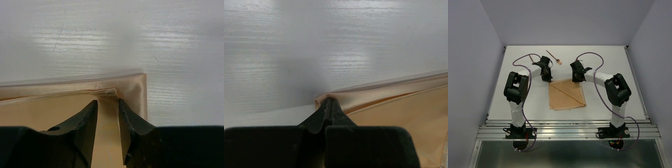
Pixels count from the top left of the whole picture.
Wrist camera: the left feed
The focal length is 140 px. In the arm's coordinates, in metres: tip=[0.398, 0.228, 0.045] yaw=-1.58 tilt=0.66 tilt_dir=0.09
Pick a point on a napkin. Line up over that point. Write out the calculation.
Napkin: pixel (70, 87)
Going straight down, the gripper lands at: (108, 99)
Offset right in the picture ≈ -0.044 m
Offset up in the picture ≈ 0.014 m
Picture right, in the arm's axes = (cos(yaw), sin(yaw)) = (cos(-1.58), sin(-1.58)) = (-0.009, -1.000)
Picture up, in the arm's axes = (-sin(yaw), cos(yaw)) = (1.000, -0.009)
Move = offset right · picture right + offset up · picture up = -0.044 · (-0.009, -1.000) + 0.014 · (1.000, -0.009) = (0.014, 0.044) m
Goal = tip + move = (0.398, 0.228) + (0.014, 0.044) = (0.412, 0.272) m
Distance to move = √(0.014² + 0.044²) = 0.046 m
Lined up before the move (within 0.02 m)? 0.046 ≥ 0.02, so no
